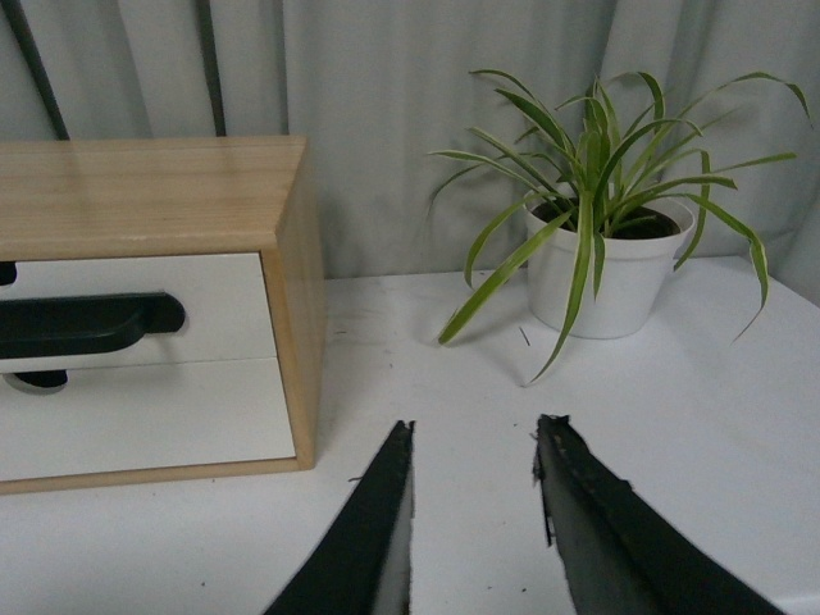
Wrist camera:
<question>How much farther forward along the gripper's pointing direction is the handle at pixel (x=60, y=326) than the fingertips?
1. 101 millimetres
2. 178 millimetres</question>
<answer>2</answer>
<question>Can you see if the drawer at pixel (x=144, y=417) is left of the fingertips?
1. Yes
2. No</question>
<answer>1</answer>
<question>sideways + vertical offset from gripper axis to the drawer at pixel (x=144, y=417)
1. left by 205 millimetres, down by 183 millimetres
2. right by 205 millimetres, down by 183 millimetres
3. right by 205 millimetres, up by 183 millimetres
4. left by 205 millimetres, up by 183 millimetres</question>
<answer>1</answer>
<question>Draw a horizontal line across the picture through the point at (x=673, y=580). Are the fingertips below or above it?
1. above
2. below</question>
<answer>1</answer>
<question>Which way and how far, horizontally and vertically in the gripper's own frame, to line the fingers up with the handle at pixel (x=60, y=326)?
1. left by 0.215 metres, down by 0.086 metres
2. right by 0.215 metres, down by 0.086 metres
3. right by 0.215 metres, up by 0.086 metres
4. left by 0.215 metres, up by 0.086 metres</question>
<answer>1</answer>
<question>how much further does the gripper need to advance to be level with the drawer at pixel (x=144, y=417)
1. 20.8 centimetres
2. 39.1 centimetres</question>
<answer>1</answer>
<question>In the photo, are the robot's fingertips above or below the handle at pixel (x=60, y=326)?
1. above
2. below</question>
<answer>2</answer>
